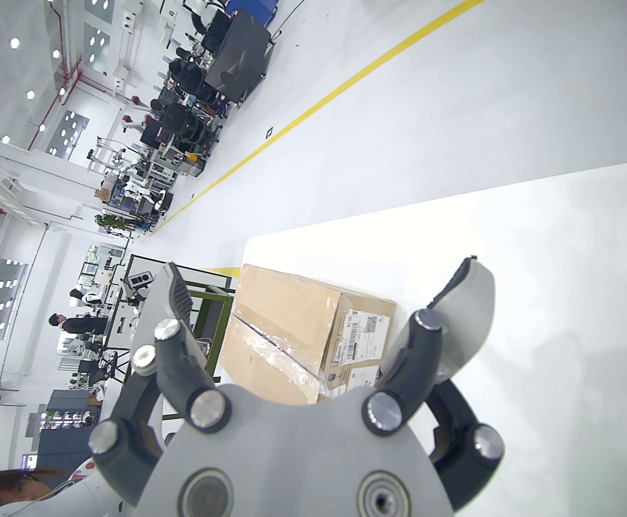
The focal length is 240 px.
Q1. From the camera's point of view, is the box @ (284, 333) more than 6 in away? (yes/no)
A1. yes

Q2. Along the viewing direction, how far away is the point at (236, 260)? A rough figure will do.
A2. around 240 cm

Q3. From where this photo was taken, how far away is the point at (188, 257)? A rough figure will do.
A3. around 375 cm

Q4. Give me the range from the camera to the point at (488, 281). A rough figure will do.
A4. around 8 cm

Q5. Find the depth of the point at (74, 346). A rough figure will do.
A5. around 437 cm

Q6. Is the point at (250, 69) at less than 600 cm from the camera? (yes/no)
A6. yes

